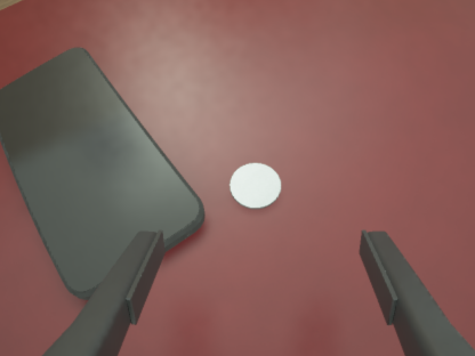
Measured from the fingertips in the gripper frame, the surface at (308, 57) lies 27 mm right, 46 mm up and 135 mm forward.
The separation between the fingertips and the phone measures 103 mm.
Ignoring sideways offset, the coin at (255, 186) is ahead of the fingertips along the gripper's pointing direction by 65 mm.
